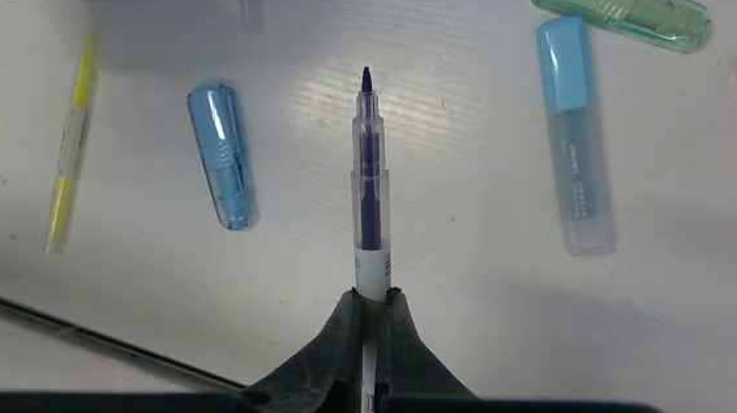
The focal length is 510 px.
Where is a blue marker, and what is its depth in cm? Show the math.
Location: (561, 37)
Endpoints: (559, 18), (591, 254)
Apparent size = √((591 − 559)² + (254 − 18)²) = 238 px
True size ≈ 11.8 cm
Depth = focal length × true size / apparent size = 510 × 11.8 / 238 = 25.3 cm
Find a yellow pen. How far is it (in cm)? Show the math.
Location: (65, 183)
Endpoints: (53, 251), (92, 35)
Apparent size = √((92 − 53)² + (251 − 35)²) = 219 px
True size ≈ 14.5 cm
Depth = focal length × true size / apparent size = 510 × 14.5 / 219 = 33.8 cm
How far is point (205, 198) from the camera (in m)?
0.314
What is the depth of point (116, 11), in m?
0.311
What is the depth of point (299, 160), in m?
0.297
